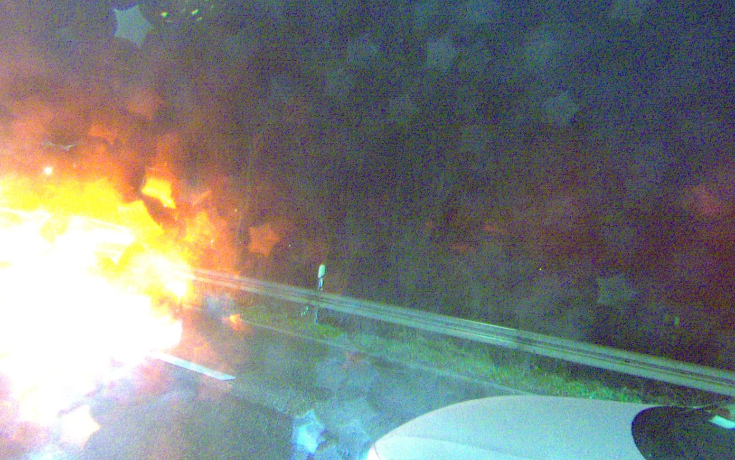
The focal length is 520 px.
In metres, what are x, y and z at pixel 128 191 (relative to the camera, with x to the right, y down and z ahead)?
(-9.82, -1.54, 21.05)

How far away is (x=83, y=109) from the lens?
39.0 meters

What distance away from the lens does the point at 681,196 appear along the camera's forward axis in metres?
14.0

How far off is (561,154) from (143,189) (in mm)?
16626

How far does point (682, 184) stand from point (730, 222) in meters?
1.46

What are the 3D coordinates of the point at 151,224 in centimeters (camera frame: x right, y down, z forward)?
(-747, -16, 1773)

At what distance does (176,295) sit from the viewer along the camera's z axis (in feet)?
16.2

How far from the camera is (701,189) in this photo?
14.2m

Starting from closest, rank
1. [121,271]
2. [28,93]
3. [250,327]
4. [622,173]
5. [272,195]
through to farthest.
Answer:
[121,271], [250,327], [272,195], [622,173], [28,93]

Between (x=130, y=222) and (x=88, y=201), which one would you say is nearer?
(x=130, y=222)

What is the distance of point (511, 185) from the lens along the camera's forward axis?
46.3 feet

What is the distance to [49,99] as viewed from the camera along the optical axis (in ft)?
107

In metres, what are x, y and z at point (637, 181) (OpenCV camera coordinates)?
(13.07, -2.23, 25.97)

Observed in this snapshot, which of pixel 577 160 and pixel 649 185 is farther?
pixel 649 185

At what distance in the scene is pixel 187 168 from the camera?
17.0 meters

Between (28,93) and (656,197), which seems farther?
(28,93)

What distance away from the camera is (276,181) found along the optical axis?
17.8 metres

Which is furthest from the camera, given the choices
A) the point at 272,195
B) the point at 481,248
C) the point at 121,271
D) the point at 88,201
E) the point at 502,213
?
the point at 88,201

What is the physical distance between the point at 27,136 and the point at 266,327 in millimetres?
30699

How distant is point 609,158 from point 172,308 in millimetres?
12365

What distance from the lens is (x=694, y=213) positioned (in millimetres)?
14160

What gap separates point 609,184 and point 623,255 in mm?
3875

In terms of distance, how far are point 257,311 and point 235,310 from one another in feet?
1.59
